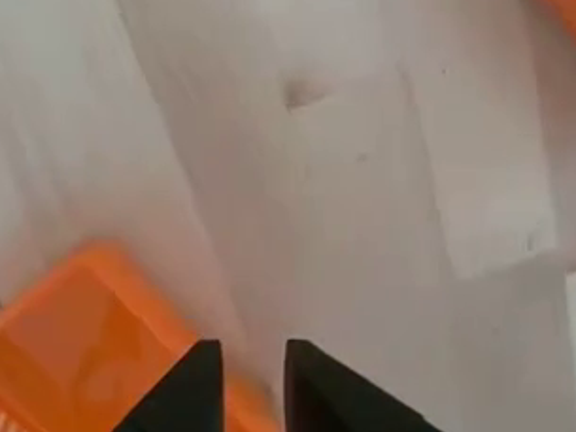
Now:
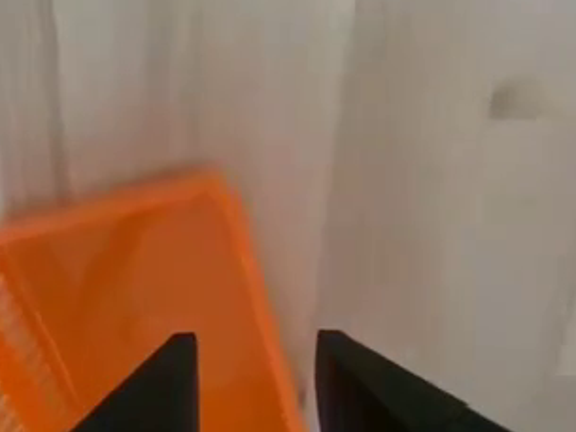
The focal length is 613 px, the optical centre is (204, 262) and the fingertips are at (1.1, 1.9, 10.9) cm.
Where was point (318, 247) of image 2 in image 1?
[218, 267]
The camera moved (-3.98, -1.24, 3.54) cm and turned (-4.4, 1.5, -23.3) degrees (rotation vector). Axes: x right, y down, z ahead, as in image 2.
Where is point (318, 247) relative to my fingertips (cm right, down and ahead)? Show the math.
Same point in image 1: (218, 267)
Lens distortion: small
Corrected for the turn = (218, 267) rotated by (4.4, -1.5, 23.3) degrees = (209, 223)
Disparity in x = 209 − 318 = -109 px
Pixels from centre = 209 − 204 = 5 px
Depth = (focal length × move right − pixels from centre × move ahead) ÷ disparity = (613 × (-3.98) − 5 × 3.54) ÷ (-109) = (-2439.74 − 17.7) ÷ (-109) = -2457.44 ÷ (-109) = 22.5 cm
Right of the camera = (x − centre x) × depth ÷ focal length = (318 − 204) × 22.5 ÷ 613 = 4.2 cm
Down from the camera = (y − centre y) × depth ÷ focal length = (247 − 262) × 22.5 ÷ 613 = -0.6 cm
Offset = (right, down, depth) − fingertips = (4.2, -0.6, 22.5) − (1.1, 1.9, 10.9) = (3.1, -2.5, 11.6) cm
Is that point where the fingertips would close? no
